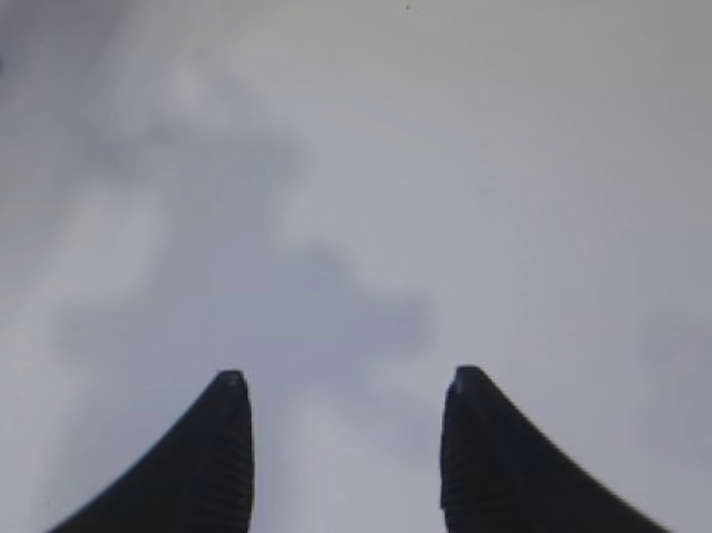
Question: From where this photo was taken, how far away is the point at (659, 515)? Roughly is fine. Reply in plain English.
Answer: Roughly 31 centimeters.

Question: From where this photo was taken, how far away is the point at (200, 437)? Roughly is fine. Reply in plain English.
Answer: Roughly 9 centimeters.

Question: From where this photo was taken, how far away is the point at (581, 367)? Roughly is fine. Reply in plain English.
Answer: Roughly 33 centimeters.

Question: From where this photo was taken, how far away is the point at (245, 256)? Roughly is fine. Reply in plain English.
Answer: Roughly 33 centimeters.

Question: From where this photo was taken, how far away is the point at (708, 137)? Roughly is fine. Reply in plain English.
Answer: Roughly 36 centimeters.

Question: From where this photo was taken, how far away is the point at (229, 245)? Roughly is fine. Reply in plain English.
Answer: Roughly 33 centimeters.

Question: From this vantage point, how far off is the point at (130, 139)? Roughly is fine. Reply in plain English.
Answer: That's 35 centimeters.

